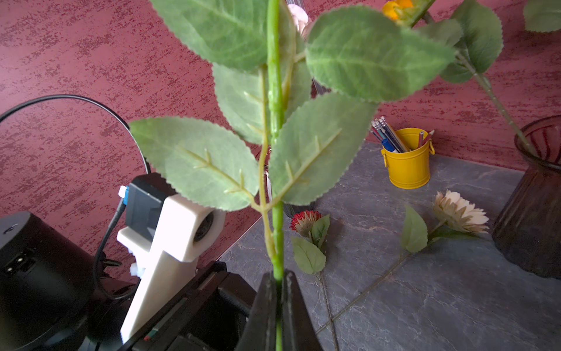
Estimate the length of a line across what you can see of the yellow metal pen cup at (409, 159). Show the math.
True size ~ 14.4 cm
Edges: (402, 129), (417, 187)
Size in pixels = sqrt((417 - 402)**2 + (187 - 129)**2) = 60 px
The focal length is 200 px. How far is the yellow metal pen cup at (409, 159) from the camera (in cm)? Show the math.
Depth = focal length * true size / size in pixels = 200 * 14.4 / 60 = 48.0 cm
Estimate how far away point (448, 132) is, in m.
0.51
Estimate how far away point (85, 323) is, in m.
0.14
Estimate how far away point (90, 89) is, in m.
0.43
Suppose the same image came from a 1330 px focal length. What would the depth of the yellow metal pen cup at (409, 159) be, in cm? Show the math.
Depth = focal length * true size / size in pixels = 1330 * 14.4 / 60 = 319.2 cm
